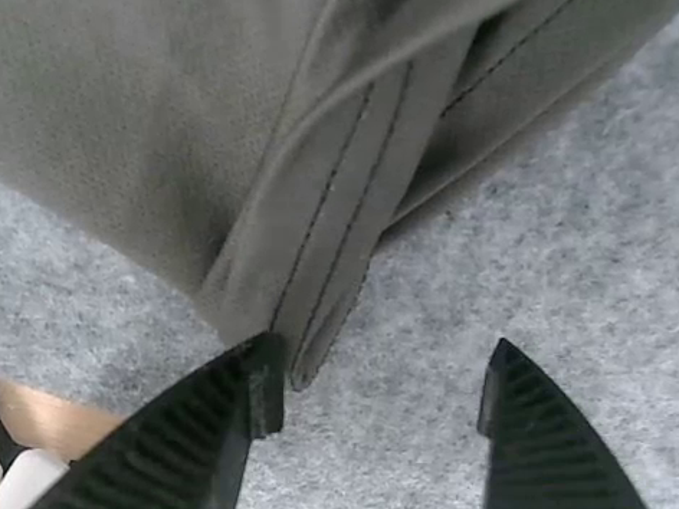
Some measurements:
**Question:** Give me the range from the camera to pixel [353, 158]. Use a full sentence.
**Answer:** The z-distance from the camera to pixel [353, 158] is 105 mm.

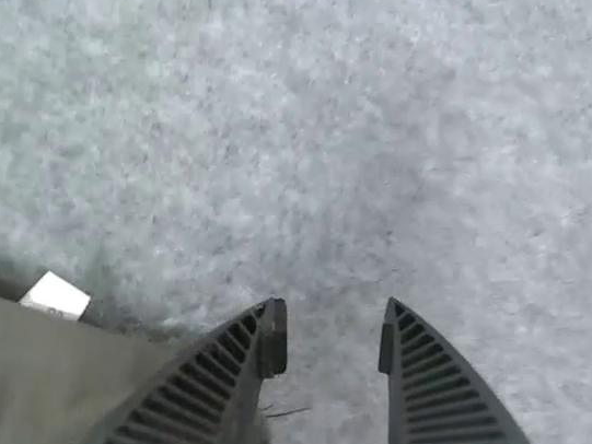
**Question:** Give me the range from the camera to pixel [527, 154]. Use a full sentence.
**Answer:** The z-distance from the camera to pixel [527, 154] is 235 mm.

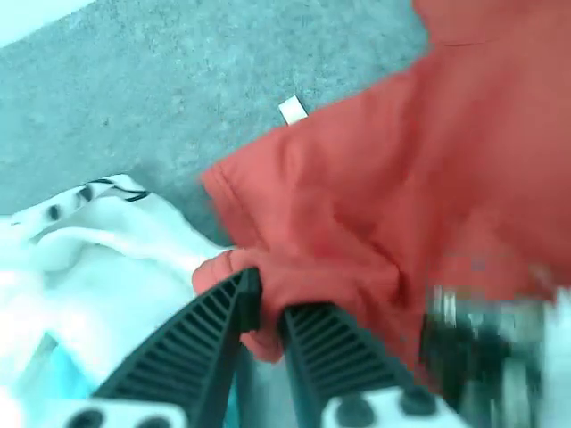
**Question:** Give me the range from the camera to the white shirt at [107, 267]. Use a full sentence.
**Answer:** The z-distance from the camera to the white shirt at [107, 267] is 220 mm.

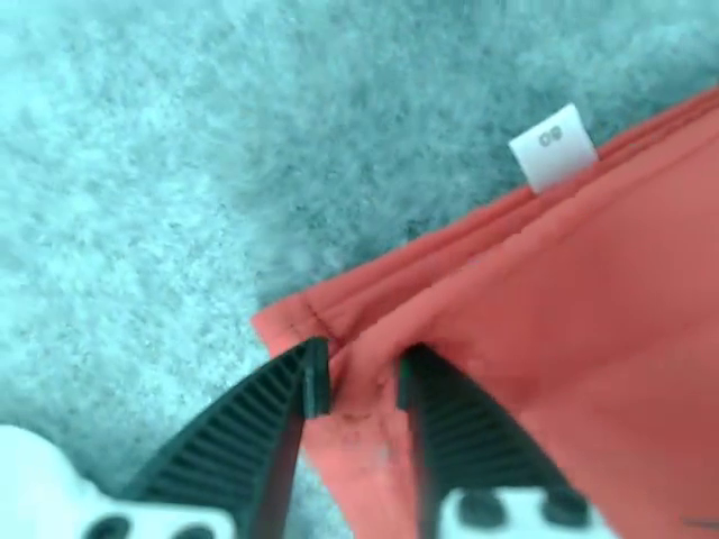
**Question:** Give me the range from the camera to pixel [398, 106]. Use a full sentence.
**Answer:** The z-distance from the camera to pixel [398, 106] is 121 mm.

